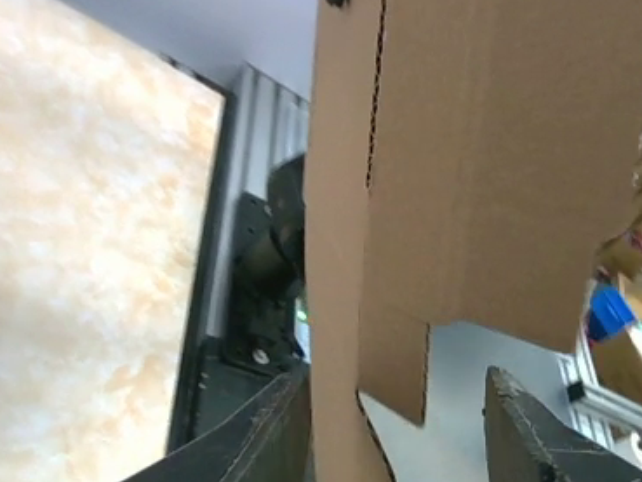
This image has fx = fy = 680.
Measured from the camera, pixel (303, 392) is 14.2 centimetres away.
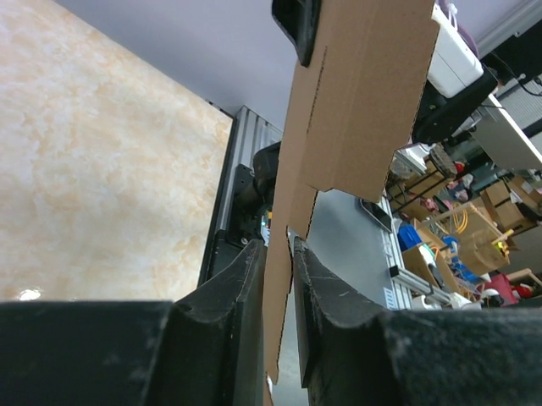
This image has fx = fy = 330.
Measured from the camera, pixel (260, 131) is 83.4 centimetres away.
